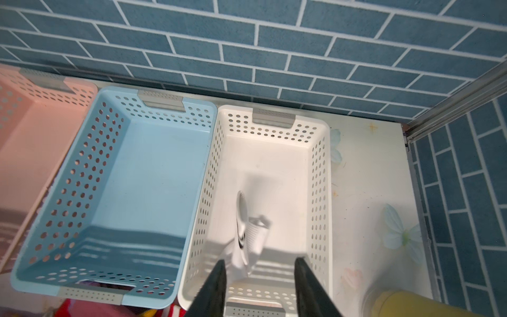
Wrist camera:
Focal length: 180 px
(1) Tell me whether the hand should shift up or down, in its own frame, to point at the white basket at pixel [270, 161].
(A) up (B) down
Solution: B
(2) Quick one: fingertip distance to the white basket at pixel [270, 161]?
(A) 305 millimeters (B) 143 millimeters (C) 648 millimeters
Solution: A
